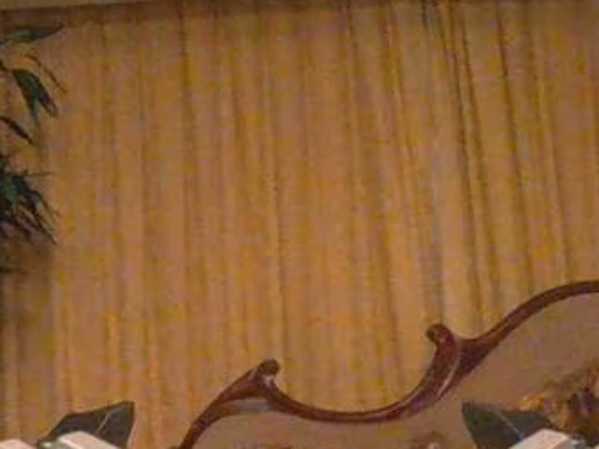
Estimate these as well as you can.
In this image, the depth of the surface at (416, 117) is roughly two hundred eighty-eight centimetres.
Looking through the camera, the surface at (333, 333) is about two hundred seventy-eight centimetres away.
The segment joining the surface at (561, 74) and the surface at (265, 198) has a length of one hundred thirty-three centimetres.
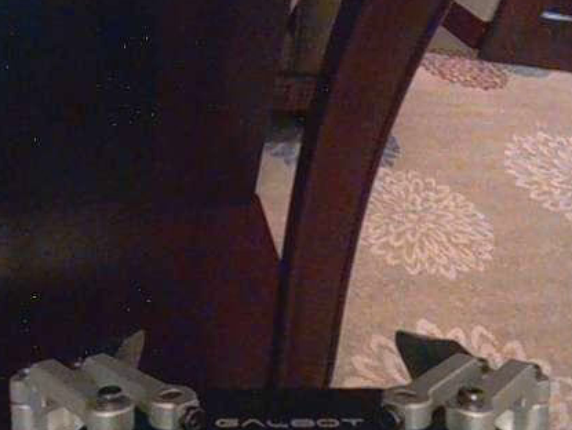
In this image, the depth of the surface at (171, 69) is roughly seventy-five centimetres.
Looking through the camera, the surface at (372, 22) is about thirty-nine centimetres away.
The segment joining the surface at (188, 116) and the table leg seen at (354, 145) has a length of forty centimetres.
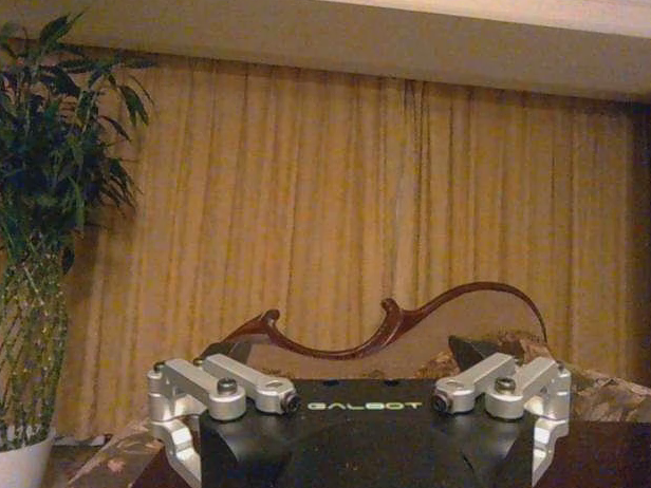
In this image, the depth of the surface at (638, 311) is roughly two hundred sixty-nine centimetres.
Looking through the camera, the potted plant seen at (38, 231) is about one hundred seventy-four centimetres away.
The segment joining the surface at (634, 89) and the potted plant seen at (38, 231) has a length of three hundred thirty-two centimetres.
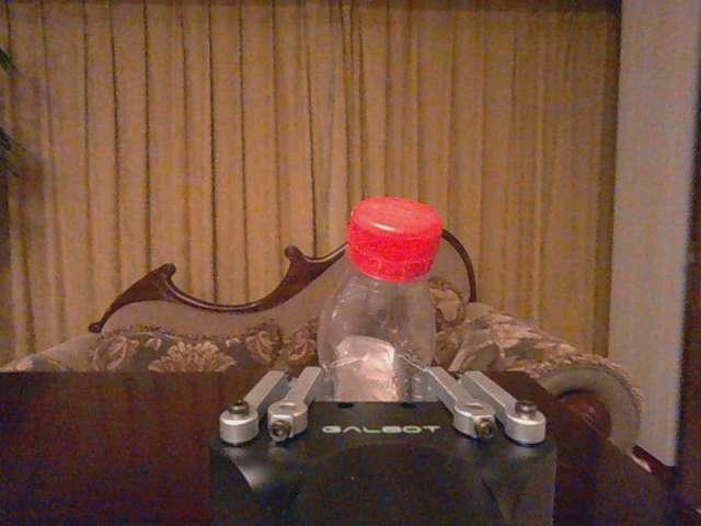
In this image, the depth of the surface at (160, 231) is roughly two hundred forty-one centimetres.
Looking through the camera, the surface at (89, 321) is about two hundred forty-four centimetres away.
The segment joining the surface at (314, 50) and the surface at (160, 231) has a length of one hundred thirty-two centimetres.
